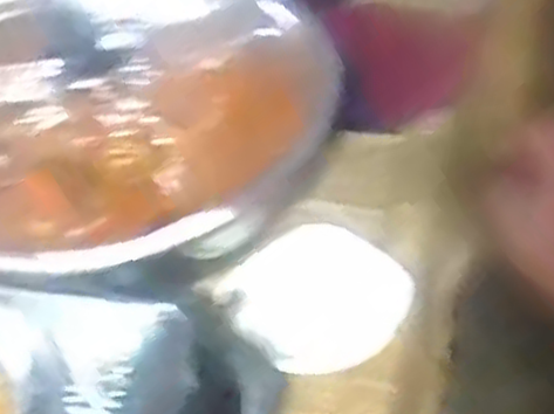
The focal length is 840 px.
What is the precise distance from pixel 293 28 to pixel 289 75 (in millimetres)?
36

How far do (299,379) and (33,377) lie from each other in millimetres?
161

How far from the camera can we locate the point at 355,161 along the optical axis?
695 millimetres

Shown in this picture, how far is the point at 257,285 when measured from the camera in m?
0.556

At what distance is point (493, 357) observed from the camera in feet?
4.025

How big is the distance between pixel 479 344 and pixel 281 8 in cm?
73.7

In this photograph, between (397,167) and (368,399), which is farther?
(397,167)

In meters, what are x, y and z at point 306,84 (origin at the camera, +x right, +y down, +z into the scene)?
(0.024, -0.095, 0.672)

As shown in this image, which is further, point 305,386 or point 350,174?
point 350,174

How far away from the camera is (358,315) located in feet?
1.785

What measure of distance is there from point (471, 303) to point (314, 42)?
26.53 inches

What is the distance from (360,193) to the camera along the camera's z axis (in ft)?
2.251

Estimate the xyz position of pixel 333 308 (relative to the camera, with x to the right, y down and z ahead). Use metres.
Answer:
(0.037, 0.067, 0.550)

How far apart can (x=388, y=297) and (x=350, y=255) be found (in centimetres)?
4.1

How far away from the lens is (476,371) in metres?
1.249

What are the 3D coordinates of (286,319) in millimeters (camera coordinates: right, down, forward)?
(6, 74, 547)

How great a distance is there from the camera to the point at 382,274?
55.8cm

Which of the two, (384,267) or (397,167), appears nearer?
(384,267)

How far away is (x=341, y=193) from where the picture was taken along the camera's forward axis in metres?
0.695

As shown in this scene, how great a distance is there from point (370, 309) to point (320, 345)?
0.041 m

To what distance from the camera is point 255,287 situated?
55.6cm
